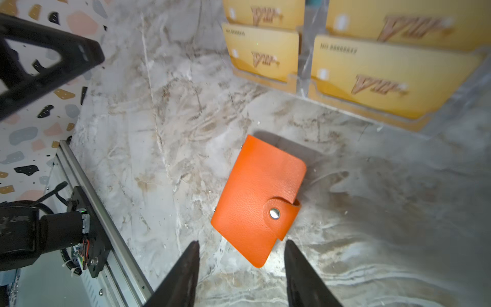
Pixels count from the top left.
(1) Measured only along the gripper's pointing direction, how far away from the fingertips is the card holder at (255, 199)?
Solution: Approx. 7.0 cm.
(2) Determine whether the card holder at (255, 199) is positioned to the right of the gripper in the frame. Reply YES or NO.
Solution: YES
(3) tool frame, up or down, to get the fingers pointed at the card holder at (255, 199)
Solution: Down.
